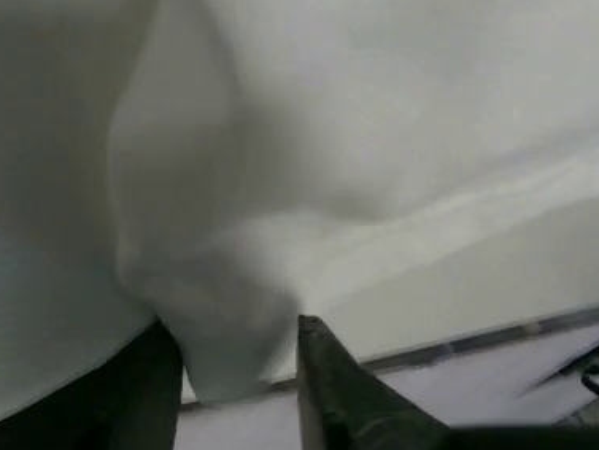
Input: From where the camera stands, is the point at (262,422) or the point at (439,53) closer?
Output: point at (439,53)
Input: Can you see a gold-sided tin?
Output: no
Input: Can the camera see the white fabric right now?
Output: yes
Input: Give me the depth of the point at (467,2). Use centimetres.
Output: 12.4
